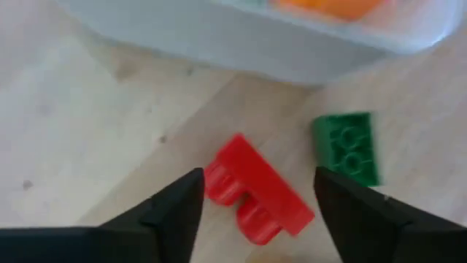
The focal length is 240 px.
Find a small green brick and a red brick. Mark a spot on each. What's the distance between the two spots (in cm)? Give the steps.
Small green brick: at (349, 146), depth ≈ 14.4 cm
Red brick: at (255, 197), depth ≈ 13.2 cm
Gap across the image ≈ 6.5 cm
Depth gap = 14.4 - 13.2 = 1.2 cm
Straight-line distance = sqrt(gap across the image^2 + depth gap^2) = sqrt(6.5^2 + 1.2^2) = 6.6 cm
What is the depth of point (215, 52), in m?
0.136
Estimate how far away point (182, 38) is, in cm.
12.4
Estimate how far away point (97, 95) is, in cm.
15.0
